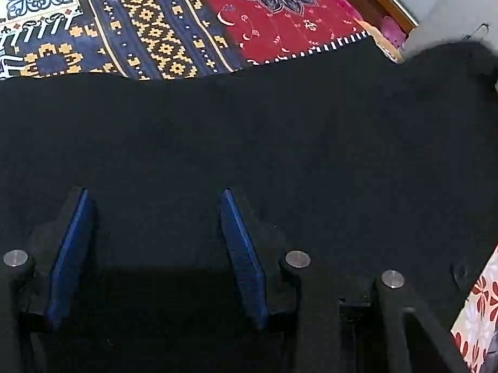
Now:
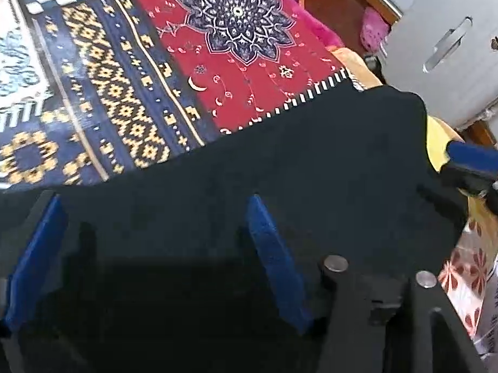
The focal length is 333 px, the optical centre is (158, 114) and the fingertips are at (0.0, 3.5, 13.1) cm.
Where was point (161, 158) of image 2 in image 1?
[188, 75]
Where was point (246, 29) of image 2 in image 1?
out of view
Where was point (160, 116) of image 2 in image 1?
[188, 40]
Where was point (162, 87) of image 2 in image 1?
[192, 16]
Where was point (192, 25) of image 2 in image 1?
out of view
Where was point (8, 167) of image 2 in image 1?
[29, 72]
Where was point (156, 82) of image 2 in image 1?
[187, 12]
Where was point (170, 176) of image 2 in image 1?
[193, 100]
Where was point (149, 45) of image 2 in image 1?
out of view
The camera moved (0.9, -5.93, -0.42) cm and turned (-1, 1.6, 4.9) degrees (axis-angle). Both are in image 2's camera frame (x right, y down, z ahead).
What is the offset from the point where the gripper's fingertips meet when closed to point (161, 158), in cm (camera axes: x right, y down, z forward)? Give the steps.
In image 1: (188, 75)
Lens distortion: small
Corrected for the turn = (188, 75) rotated by (1, -1.6, -4.9) degrees = (175, 67)
Parallax in y = 67 - 158 = -91 px
Pixels from centre = 67 - 114 = -47 px
Depth = (focal length · move down - pixels from centre · move ahead) / parallax = (333 · (-5.93) - (-47) · (-0.42)) / (-91) = (-1974.69 - 19.74) / (-91) = -1994.43 / (-91) = 21.9 cm
Right of the camera = (x - centre x) · depth / focal length = (161 - 158) · 21.9 / 333 = 0.2 cm
Down from the camera = (y - centre y) · depth / focal length = (158 - 114) · 21.9 / 333 = 2.9 cm
From the fingertips = (right, down, depth) - fingertips = (0.2, 2.9, 21.9) - (0.0, 3.5, 13.1) = (0.2, -0.6, 8.8) cm
Between the fingers? no
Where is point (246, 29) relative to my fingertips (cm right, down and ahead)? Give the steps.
In image 1: out of view, so can't triangulate
Depth ≈ 29.7 cm
Right of the camera ≈ 8.3 cm
Down from the camera ≈ -7.9 cm
From the fingertips = (right, down, depth) - fingertips = (8.3, -7.9, 29.7) - (0.0, 3.5, 13.1) = (8.3, -11.4, 16.6) cm
Between the fingers? no
